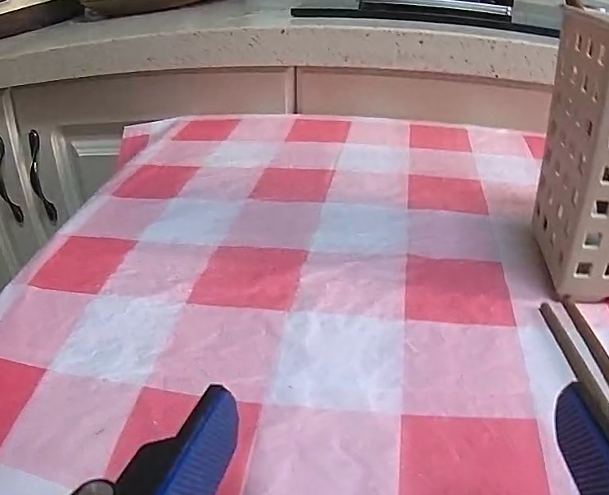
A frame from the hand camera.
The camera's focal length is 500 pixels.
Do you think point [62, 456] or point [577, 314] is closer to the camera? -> point [62, 456]
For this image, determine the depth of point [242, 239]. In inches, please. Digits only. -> 12.1
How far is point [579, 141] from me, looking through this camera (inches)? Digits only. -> 8.3
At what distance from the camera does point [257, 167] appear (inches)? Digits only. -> 15.8
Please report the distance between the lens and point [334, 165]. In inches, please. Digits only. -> 15.7
